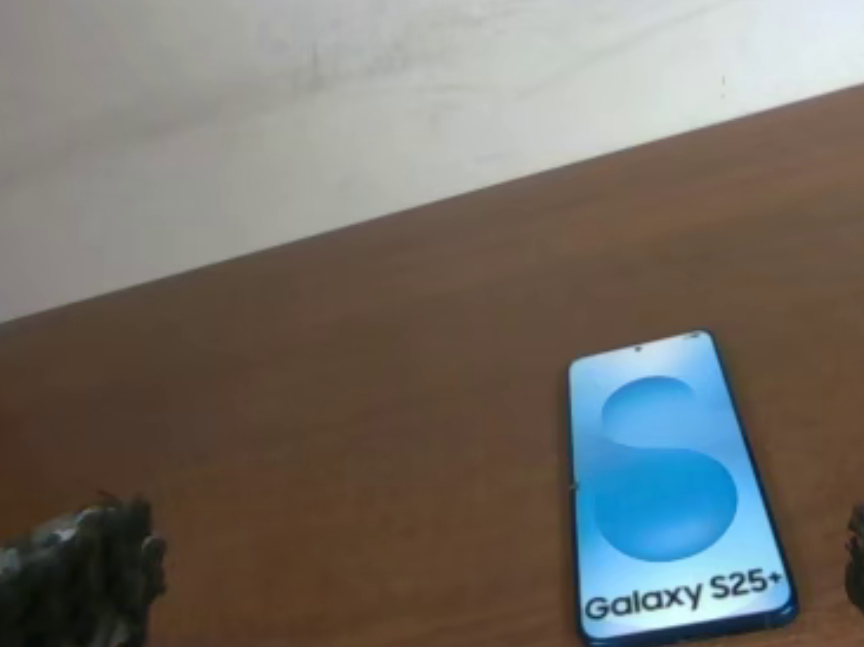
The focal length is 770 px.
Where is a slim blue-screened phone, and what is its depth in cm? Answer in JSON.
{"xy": [685, 577], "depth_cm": 27.1}
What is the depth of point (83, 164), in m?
0.625
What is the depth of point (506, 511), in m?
0.330
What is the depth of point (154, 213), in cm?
64.8
